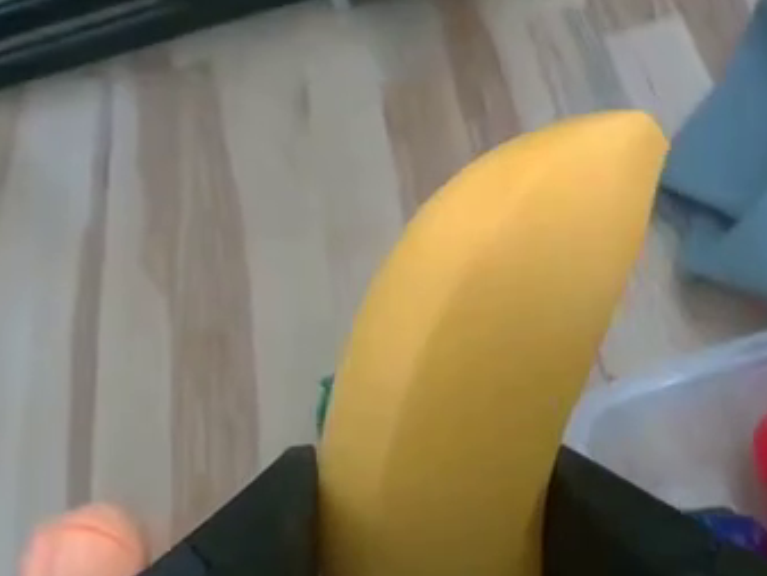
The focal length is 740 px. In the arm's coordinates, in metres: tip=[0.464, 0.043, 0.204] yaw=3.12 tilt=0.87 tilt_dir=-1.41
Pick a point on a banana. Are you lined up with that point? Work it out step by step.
Banana: pixel (492, 297)
Going straight down, the gripper lands at: (427, 471)
Offset right in the image: about 0.012 m
Offset up in the image: about 0.010 m
Image right, in the arm's axes = (cos(yaw), sin(yaw)) = (cos(3.12), sin(3.12)) = (-1.000, 0.022)
Image up, in the arm's axes = (-sin(yaw), cos(yaw)) = (-0.022, -1.000)
Move = offset right * image right + offset up * image up = 0.012 * (-1.000, 0.022) + 0.010 * (-0.022, -1.000) = (-0.012, -0.010) m
Target = tip + move = (0.464, 0.043) + (-0.012, -0.010) = (0.452, 0.033) m
Length of the move = sqrt((-0.012)^2 + (-0.010)^2) = 0.016 m
Lined up (within 0.02 m)? 0.016 < 0.02, so yes
